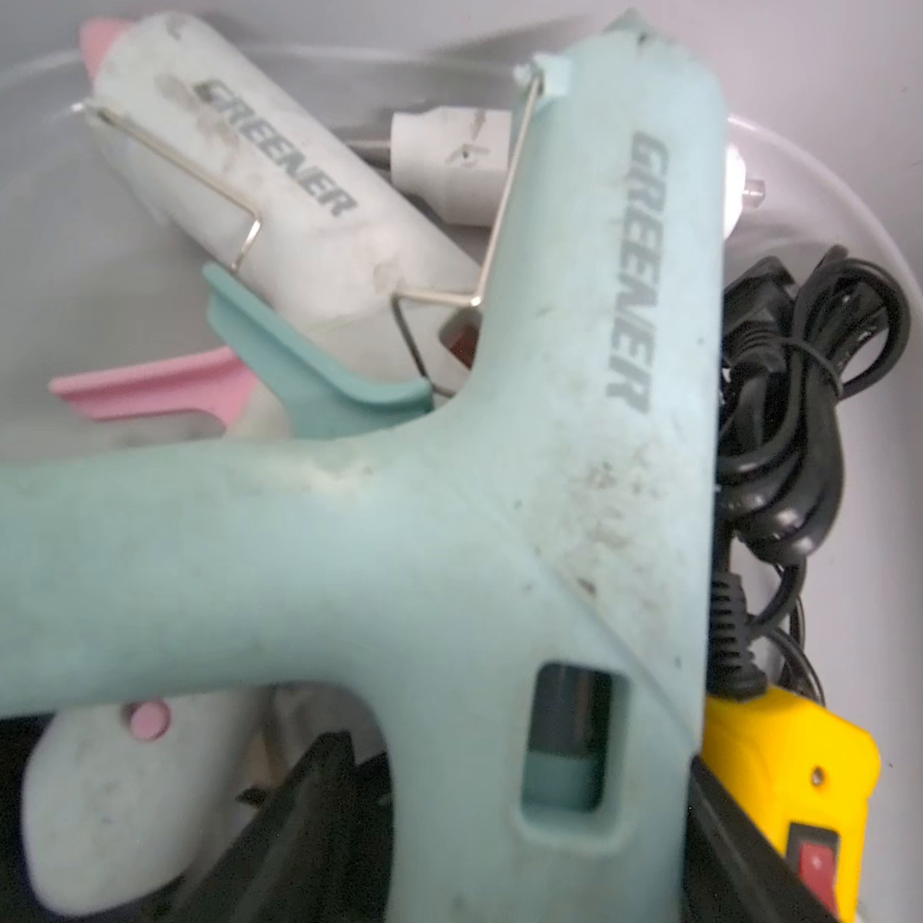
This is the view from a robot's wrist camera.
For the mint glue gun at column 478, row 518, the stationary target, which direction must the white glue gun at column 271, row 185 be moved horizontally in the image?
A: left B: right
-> B: right
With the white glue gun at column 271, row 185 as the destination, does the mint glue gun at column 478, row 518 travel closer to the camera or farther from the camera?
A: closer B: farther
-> B: farther
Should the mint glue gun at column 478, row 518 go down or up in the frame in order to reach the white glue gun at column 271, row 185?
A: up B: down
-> A: up
